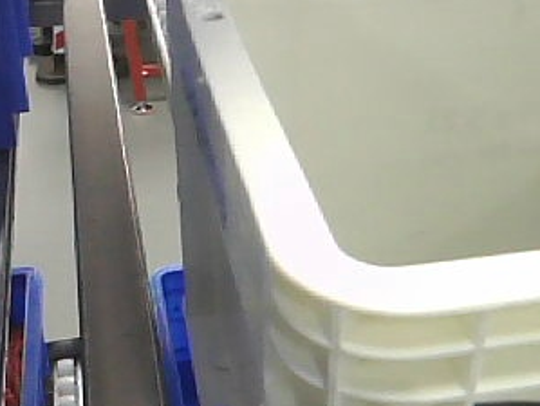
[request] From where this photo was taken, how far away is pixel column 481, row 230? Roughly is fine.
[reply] 52 cm
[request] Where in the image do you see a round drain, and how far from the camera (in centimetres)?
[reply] can't see any round drain
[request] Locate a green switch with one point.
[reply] not found
